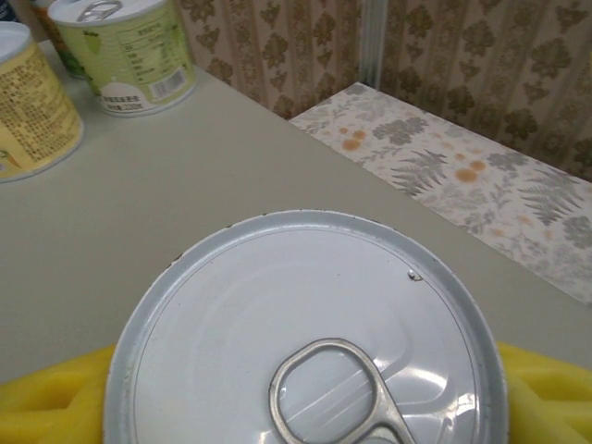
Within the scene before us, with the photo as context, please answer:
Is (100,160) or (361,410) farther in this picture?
(100,160)

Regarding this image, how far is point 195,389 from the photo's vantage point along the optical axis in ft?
0.212

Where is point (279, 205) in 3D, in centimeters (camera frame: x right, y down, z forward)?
(-1.0, -0.9, 18.3)

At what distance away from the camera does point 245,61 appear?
0.708 meters

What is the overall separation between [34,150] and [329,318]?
220 mm

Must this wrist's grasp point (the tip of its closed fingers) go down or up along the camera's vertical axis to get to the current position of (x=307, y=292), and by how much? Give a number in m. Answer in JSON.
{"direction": "up", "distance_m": 0.019}

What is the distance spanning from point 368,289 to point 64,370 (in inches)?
2.57

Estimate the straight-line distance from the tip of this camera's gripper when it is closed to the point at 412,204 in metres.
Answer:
0.108

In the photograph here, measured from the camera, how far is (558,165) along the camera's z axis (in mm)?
735

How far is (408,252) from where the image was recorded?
8.3 centimetres

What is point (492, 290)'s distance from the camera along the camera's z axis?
143mm

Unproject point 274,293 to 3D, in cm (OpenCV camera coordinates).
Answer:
(-0.5, 1.5, 7.7)

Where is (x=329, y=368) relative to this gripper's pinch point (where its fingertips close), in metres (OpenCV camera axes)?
(0.004, -0.007, -0.027)

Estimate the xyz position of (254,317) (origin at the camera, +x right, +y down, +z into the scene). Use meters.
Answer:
(-0.009, 0.019, 0.073)

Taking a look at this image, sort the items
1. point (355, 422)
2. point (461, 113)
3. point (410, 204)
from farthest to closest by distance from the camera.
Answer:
point (461, 113), point (410, 204), point (355, 422)

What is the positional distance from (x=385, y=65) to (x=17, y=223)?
922 millimetres

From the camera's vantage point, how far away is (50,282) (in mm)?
161

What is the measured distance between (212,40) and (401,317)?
2.246 feet

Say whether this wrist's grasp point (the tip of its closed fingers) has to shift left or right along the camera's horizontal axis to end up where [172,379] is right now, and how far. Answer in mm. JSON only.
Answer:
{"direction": "left", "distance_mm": 25}

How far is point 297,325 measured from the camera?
0.236 feet

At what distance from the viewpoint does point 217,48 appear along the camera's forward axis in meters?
0.655

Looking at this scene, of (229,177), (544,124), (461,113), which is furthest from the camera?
(461,113)

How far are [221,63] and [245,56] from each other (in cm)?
5.6

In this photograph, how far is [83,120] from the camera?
252mm

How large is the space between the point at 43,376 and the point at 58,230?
0.135m

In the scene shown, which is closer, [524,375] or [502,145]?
[524,375]

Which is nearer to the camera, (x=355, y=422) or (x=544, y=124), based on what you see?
(x=355, y=422)
